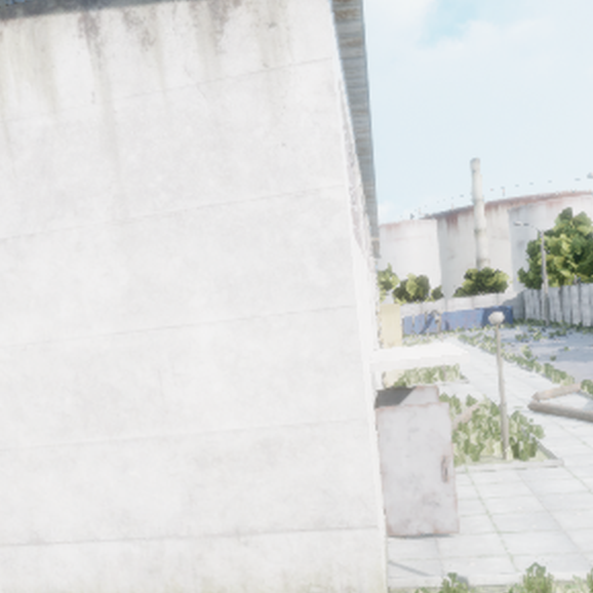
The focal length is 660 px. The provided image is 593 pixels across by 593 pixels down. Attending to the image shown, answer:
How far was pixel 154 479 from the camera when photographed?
8012 millimetres

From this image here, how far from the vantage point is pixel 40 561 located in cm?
820

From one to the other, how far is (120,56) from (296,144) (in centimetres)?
237

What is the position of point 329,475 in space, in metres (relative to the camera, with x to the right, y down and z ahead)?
(0.39, 2.18, 7.74)

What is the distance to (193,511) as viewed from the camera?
7.94 meters

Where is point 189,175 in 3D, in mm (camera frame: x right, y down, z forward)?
(-1288, -1380, 8023)

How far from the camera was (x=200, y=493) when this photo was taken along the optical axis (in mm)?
7937

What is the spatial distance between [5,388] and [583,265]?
205 ft

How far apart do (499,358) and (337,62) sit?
856 centimetres

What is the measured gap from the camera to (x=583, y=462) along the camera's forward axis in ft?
47.3

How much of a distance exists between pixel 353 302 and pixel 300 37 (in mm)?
2999

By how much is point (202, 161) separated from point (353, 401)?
335 cm

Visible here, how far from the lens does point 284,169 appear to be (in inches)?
310

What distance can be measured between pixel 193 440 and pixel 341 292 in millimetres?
2562

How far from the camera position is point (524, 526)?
10757mm

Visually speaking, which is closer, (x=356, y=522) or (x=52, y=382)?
(x=356, y=522)

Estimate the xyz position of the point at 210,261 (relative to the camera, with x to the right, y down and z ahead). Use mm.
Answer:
(-1053, -374, 7971)

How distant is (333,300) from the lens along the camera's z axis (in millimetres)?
7777

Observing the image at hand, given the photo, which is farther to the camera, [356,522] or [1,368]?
[1,368]

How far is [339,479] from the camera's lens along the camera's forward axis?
7722 millimetres
